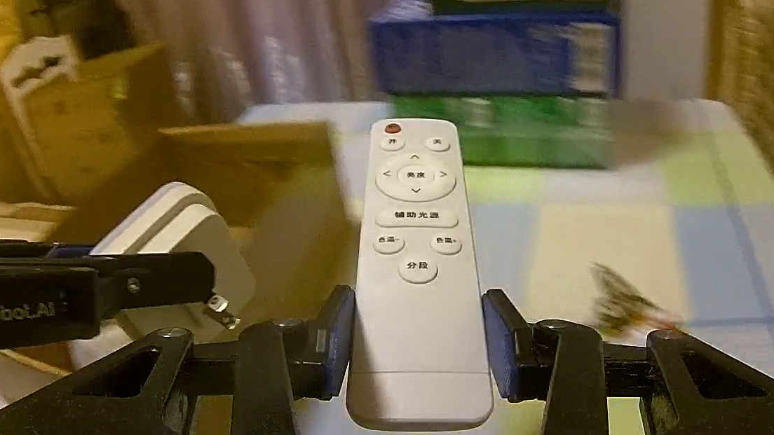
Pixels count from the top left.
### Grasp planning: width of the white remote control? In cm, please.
3.3 cm

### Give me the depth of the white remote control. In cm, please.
12.1 cm

